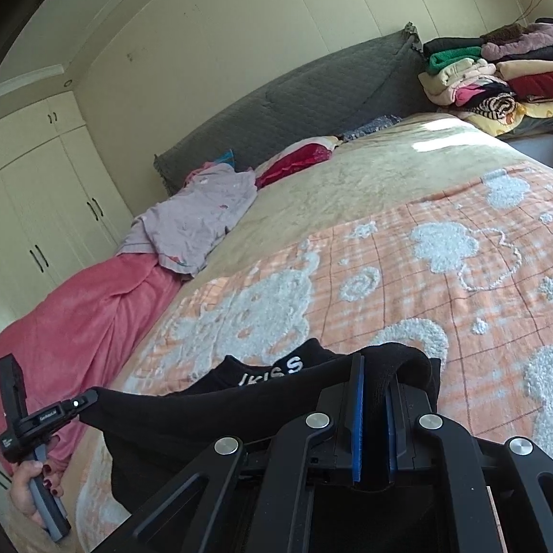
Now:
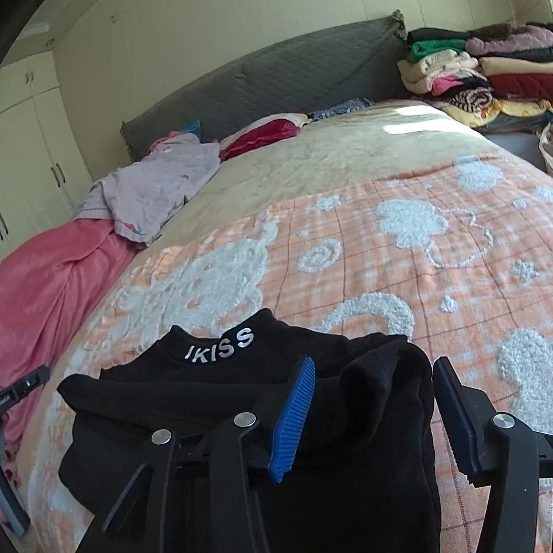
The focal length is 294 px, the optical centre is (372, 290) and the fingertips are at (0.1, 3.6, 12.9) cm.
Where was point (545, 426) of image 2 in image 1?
out of view
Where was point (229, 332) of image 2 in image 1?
[280, 361]
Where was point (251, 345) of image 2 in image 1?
[300, 372]
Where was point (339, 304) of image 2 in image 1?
[380, 331]
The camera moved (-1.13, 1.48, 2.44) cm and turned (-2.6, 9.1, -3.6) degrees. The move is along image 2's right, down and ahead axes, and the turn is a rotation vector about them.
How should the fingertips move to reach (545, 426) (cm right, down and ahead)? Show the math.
Same point in image 1: out of view, so can't triangulate
Depth by eye ≈ 15.9 cm
Right of the camera ≈ 11.7 cm
Down from the camera ≈ 9.2 cm
From the fingertips = (right, down, depth) − fingertips = (11.7, 9.2, 15.9) − (0.1, 3.6, 12.9) = (11.6, 5.6, 3.0) cm
If I closed now, would that point be between the fingertips? no
